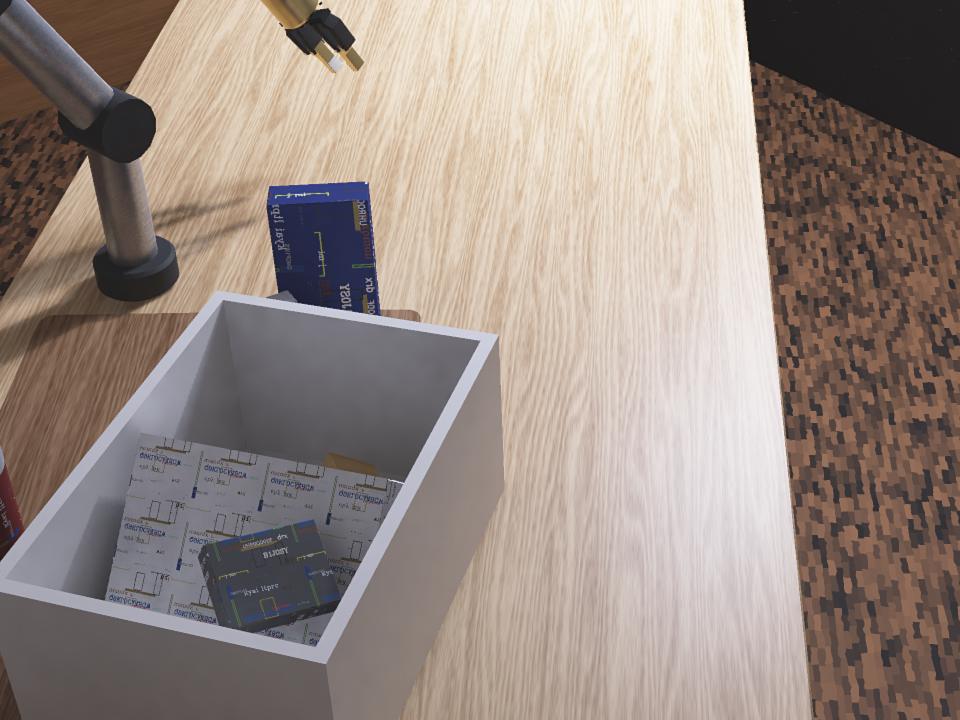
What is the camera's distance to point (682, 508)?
1.38 metres

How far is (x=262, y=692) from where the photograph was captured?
1.06m

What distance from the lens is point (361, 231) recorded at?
1491mm

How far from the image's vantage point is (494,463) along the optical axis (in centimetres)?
136.1

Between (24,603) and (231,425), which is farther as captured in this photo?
(231,425)

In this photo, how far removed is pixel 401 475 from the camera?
1424mm

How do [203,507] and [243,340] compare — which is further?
[243,340]

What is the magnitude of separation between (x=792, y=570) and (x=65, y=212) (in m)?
0.97

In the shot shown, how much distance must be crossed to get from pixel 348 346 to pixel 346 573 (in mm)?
251

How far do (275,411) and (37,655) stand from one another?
373 mm

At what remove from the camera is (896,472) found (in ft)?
8.99

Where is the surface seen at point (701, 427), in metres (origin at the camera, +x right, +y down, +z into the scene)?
(0.208, 0.063, 1.470)

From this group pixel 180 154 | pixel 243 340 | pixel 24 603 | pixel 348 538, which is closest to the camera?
pixel 24 603

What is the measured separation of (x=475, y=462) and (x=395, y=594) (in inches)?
7.40

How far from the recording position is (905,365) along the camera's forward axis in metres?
2.98

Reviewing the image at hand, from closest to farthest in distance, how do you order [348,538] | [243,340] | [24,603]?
[24,603], [348,538], [243,340]

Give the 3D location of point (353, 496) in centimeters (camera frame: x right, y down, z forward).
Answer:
(-9.5, 10.2, 117.6)

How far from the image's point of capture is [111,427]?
122.8cm

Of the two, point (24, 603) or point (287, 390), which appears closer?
point (24, 603)

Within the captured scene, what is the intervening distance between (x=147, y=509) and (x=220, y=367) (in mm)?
201

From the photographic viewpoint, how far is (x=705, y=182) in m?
1.83

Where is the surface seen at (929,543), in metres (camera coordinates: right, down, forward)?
(0.744, 0.304, 2.594)

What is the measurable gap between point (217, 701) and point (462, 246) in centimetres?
76.6
